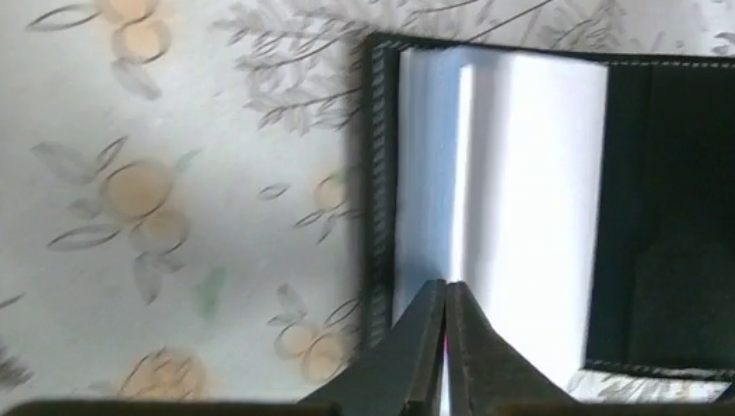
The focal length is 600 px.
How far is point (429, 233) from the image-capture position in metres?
0.15

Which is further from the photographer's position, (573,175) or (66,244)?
(573,175)

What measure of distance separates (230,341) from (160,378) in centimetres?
1.6

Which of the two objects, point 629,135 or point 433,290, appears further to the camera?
point 629,135

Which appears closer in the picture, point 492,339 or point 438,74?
point 492,339

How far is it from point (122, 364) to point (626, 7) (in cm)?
18.1

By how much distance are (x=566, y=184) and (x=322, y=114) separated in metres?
0.07

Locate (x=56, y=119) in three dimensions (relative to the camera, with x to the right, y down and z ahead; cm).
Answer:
(-5.7, -1.6, 12.0)

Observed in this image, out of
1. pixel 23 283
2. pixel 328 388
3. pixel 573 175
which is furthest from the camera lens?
pixel 573 175

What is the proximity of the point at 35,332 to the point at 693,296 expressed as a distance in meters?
0.17

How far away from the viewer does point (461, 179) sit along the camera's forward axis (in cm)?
14.8

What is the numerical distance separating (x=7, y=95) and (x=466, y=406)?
9.7 cm

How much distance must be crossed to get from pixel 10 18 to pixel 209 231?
5.2 cm

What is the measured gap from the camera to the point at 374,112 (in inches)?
5.89

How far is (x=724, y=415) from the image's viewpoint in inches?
1.20

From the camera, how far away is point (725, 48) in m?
0.23

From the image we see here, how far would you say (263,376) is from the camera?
14.9cm

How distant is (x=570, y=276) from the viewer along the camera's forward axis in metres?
0.18

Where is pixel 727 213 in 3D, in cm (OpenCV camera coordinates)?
(11.1, 0.2, 17.1)

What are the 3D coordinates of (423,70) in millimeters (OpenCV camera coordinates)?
(14, -33, 145)

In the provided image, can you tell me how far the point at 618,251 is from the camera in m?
0.18

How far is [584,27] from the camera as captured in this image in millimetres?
186

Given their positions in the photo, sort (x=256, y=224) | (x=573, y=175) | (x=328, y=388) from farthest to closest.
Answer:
(x=573, y=175)
(x=256, y=224)
(x=328, y=388)
